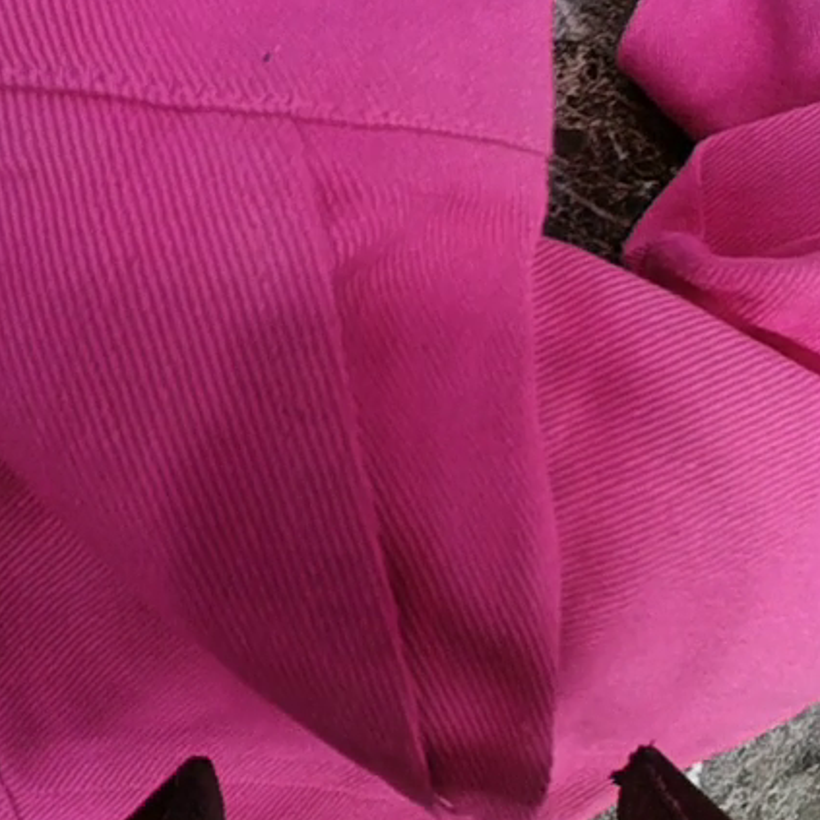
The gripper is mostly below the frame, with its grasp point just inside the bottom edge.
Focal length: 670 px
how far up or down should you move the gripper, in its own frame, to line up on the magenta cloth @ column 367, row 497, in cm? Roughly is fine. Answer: The magenta cloth is 5 cm up.
